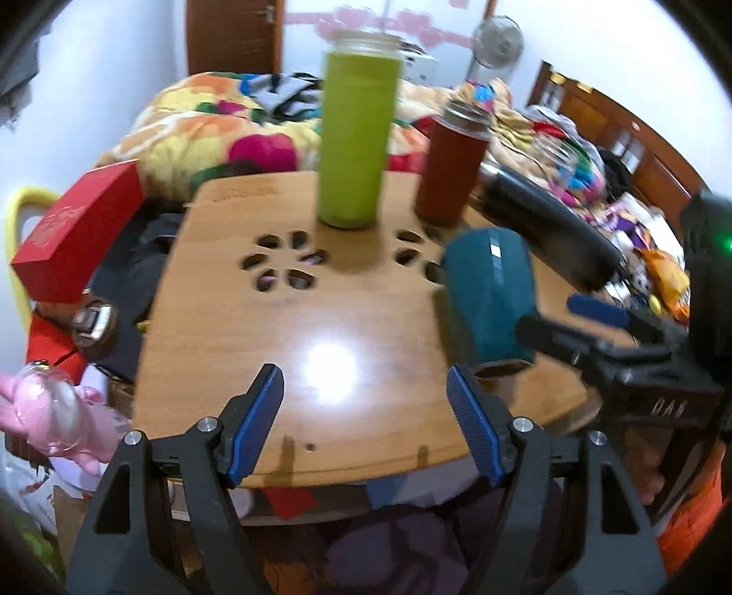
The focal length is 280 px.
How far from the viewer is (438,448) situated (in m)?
0.16

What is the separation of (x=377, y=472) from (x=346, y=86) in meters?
0.26

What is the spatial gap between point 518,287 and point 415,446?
118 mm

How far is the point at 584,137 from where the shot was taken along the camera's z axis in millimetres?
947

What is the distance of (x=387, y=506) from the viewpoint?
27.0 centimetres

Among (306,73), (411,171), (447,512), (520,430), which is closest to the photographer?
(520,430)

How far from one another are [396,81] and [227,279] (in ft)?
0.69

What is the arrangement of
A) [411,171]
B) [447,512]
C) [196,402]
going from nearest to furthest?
[196,402] < [447,512] < [411,171]

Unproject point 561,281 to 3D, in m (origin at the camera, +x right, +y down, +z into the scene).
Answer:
(0.228, -0.017, 0.272)

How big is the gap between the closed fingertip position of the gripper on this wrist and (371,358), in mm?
61

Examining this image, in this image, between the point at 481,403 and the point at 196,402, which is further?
the point at 196,402

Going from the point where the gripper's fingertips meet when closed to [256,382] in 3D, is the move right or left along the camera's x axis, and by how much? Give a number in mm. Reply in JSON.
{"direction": "left", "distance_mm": 43}

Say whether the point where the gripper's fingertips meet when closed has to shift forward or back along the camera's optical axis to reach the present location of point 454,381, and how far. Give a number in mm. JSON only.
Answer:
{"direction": "back", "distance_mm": 29}

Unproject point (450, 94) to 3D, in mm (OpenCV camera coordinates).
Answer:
(329, -786, 857)

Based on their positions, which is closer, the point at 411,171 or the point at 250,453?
the point at 250,453

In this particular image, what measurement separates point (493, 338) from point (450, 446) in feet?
0.25

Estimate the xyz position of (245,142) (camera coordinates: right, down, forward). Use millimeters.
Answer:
(-221, -280, 425)

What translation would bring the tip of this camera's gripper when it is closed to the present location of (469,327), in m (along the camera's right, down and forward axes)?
(0.063, -0.015, 0.034)

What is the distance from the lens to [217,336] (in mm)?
184

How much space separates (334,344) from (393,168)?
0.43 m

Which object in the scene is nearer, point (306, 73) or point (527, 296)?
point (527, 296)

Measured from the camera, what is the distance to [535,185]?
10.80 inches

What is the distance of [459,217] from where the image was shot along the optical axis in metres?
0.29

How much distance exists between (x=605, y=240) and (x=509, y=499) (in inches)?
12.90

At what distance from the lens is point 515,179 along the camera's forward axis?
0.912 feet

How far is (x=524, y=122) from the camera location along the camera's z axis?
66.3cm

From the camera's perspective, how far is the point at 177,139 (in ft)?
1.26
